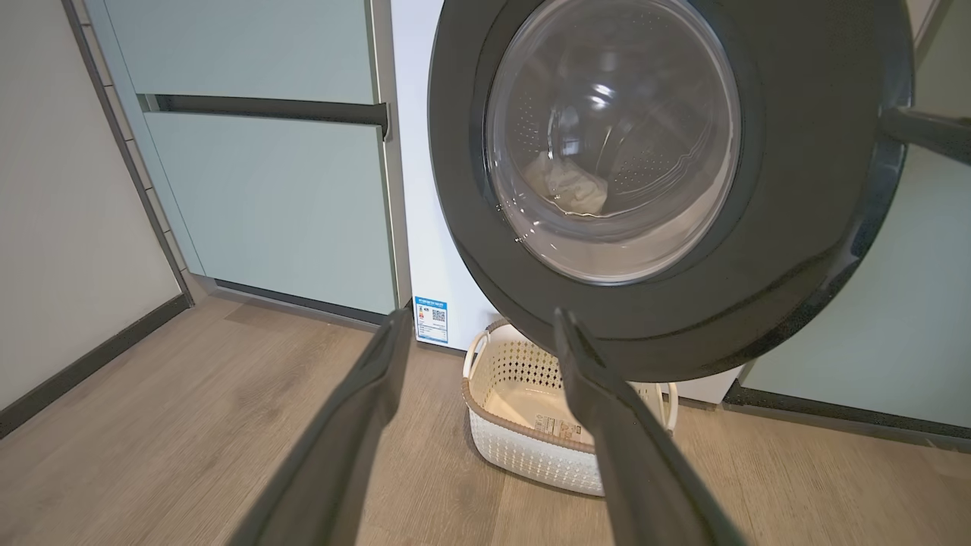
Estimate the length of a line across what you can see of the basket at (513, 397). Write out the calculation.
True span ≈ 25.6 cm
Edge pixels: (483, 331), (554, 486)
Apparent span = sqrt((554 - 483)^2 + (486 - 331)^2) = 170 px
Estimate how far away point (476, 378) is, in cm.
61.6
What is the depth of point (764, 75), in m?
0.228
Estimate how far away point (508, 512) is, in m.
0.534
